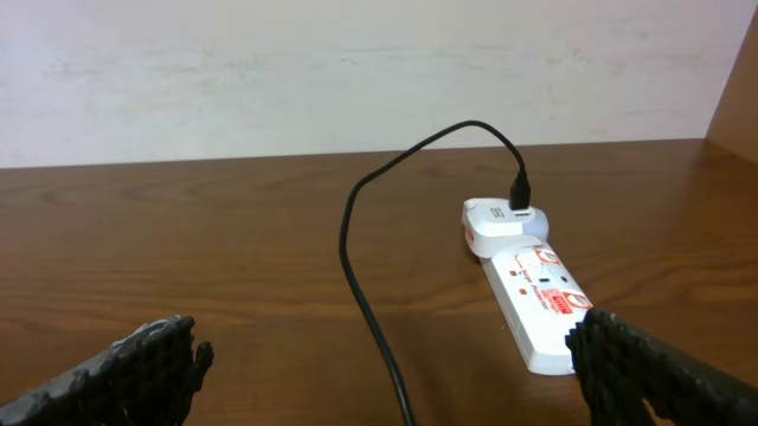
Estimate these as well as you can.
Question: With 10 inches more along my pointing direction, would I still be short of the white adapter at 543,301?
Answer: No.

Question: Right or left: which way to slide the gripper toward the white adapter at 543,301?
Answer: right

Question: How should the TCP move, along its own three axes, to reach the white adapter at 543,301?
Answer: Right: 5.1 inches, down: 4.6 inches, forward: 6.7 inches.

